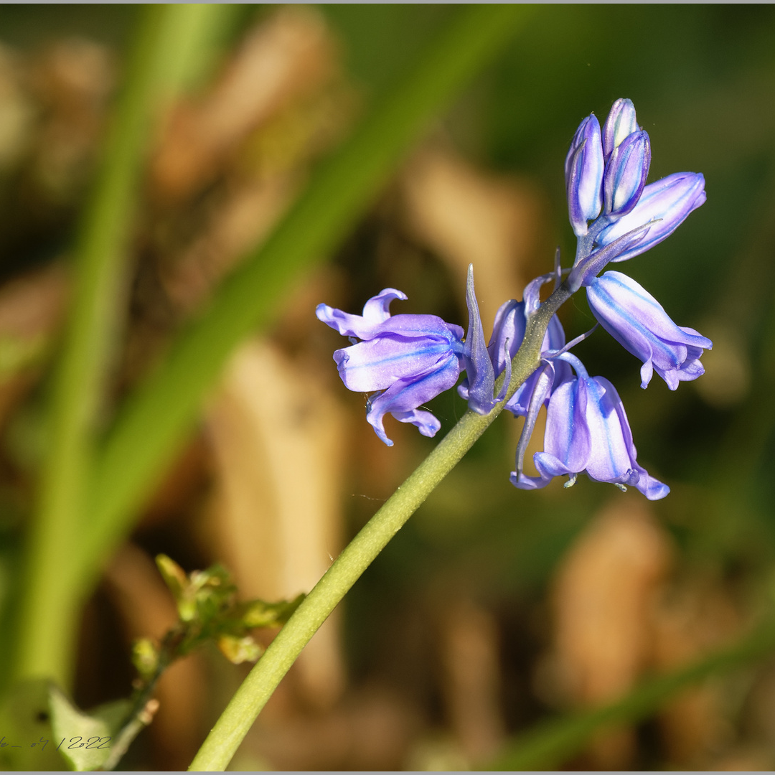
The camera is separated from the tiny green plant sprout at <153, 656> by 0.16 metres.
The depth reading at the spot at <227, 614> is 0.16 metres.
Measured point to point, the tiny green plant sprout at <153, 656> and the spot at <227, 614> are 0.01 metres apart.
